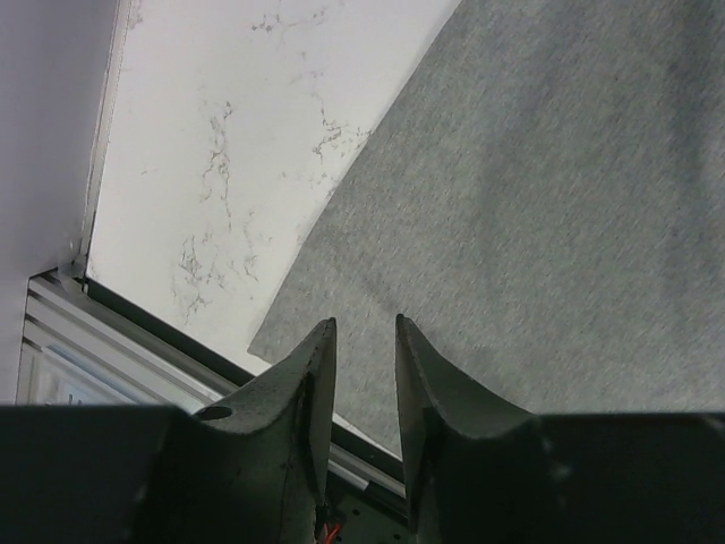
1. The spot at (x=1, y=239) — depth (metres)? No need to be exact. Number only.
0.37
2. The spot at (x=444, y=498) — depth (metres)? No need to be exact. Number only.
0.06
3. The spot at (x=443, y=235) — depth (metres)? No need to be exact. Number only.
0.29
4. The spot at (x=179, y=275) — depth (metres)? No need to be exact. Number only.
0.36
